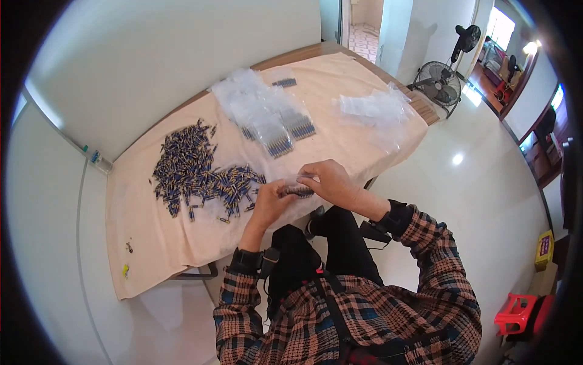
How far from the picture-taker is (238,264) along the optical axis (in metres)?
0.341

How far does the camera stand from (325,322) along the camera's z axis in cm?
22.0

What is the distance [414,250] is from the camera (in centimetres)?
29.2

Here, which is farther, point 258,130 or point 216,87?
point 216,87

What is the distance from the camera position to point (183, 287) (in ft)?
2.796

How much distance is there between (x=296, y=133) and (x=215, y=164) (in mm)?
253

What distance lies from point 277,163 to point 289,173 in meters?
0.050

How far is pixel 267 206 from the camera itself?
0.369 meters

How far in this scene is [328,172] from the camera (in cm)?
32.5

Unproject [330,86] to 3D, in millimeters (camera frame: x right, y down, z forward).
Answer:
(139, -352, 588)

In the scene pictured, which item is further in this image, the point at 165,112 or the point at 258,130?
the point at 165,112

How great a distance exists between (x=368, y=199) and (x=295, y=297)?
1.052 ft

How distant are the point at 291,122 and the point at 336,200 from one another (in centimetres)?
30.3

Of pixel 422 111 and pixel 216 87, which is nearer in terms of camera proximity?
pixel 422 111

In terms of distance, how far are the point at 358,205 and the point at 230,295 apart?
0.302 meters

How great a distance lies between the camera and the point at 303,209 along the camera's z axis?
454 millimetres

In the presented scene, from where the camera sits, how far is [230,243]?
0.420 metres

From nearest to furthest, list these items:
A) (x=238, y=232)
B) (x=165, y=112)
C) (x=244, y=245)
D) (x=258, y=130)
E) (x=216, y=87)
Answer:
(x=244, y=245) → (x=238, y=232) → (x=258, y=130) → (x=216, y=87) → (x=165, y=112)

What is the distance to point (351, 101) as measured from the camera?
0.521 meters

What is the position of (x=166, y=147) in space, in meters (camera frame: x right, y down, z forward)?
(-0.478, -0.147, 0.587)

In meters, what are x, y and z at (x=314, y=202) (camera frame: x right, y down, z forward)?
(0.056, 0.041, 0.453)

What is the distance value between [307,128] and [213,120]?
0.342m

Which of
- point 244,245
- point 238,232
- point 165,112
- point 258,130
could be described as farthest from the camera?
point 165,112
